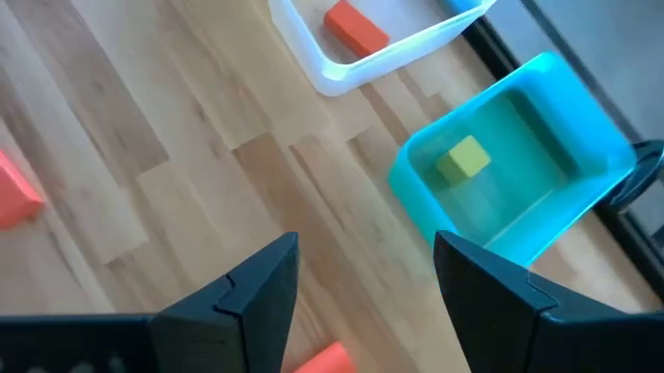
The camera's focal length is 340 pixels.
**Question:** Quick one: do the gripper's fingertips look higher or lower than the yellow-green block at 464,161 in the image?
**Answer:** Lower.

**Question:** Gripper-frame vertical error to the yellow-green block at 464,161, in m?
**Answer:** Down: 0.026 m.

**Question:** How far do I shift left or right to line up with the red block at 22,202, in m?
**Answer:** Left: 0.234 m.

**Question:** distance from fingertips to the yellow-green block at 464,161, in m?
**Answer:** About 0.214 m.

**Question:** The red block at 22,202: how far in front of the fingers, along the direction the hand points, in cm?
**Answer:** About 11.9 cm.

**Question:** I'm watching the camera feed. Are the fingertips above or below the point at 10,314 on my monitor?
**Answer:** Above.

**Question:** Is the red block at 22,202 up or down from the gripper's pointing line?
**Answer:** Down.

